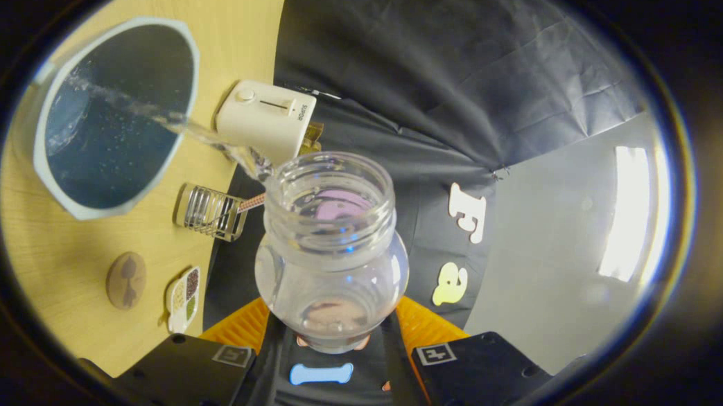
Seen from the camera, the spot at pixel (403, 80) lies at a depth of 80.1 centimetres.
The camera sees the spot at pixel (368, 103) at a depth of 96.2 centimetres.
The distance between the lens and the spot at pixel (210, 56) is 19.0 centimetres.
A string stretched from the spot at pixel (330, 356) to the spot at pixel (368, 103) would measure 125.5 centimetres.
